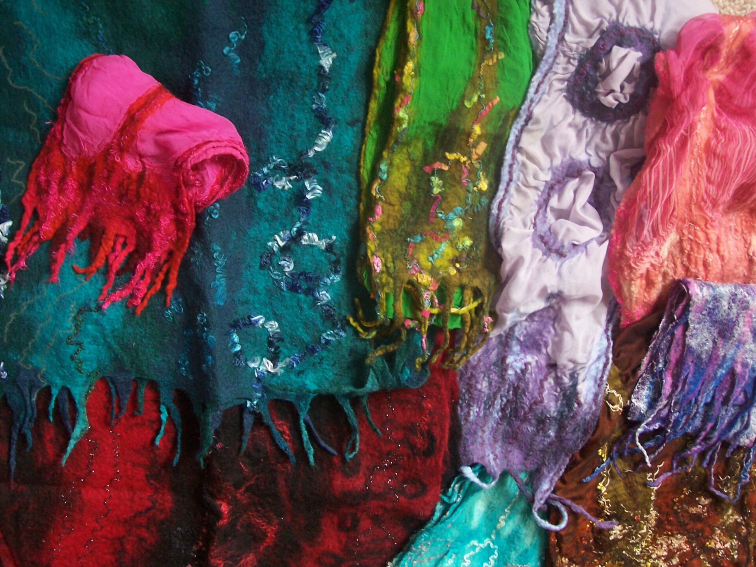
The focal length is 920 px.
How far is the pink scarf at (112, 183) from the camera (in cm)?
131.5
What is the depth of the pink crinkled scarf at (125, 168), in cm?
131.5
